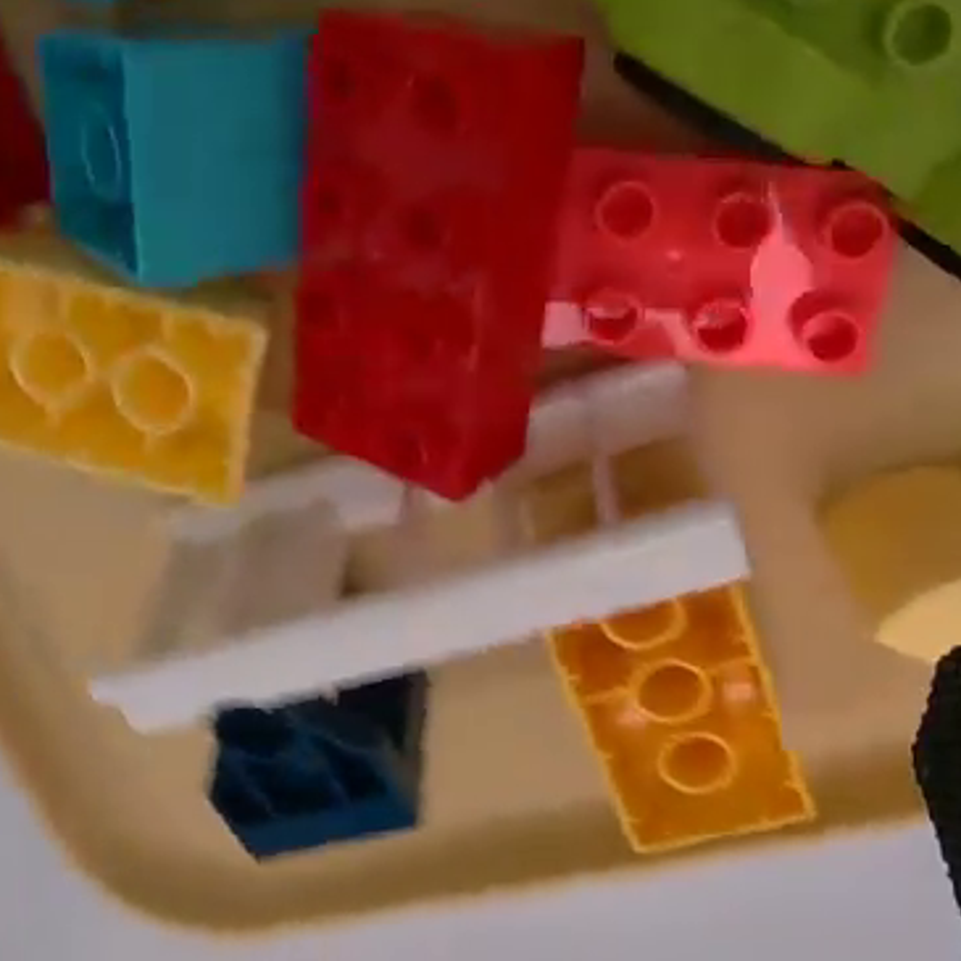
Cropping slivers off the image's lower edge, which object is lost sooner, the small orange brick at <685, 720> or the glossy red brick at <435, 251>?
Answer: the small orange brick
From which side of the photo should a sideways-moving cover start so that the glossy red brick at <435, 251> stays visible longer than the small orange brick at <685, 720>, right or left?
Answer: right
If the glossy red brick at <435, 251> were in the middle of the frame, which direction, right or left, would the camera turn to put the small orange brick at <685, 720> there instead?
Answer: right
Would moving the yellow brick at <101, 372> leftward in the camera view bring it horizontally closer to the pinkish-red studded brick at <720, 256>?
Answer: no
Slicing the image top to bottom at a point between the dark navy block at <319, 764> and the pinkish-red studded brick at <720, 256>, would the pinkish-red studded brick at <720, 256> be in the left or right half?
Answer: right
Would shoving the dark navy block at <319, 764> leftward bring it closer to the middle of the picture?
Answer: no
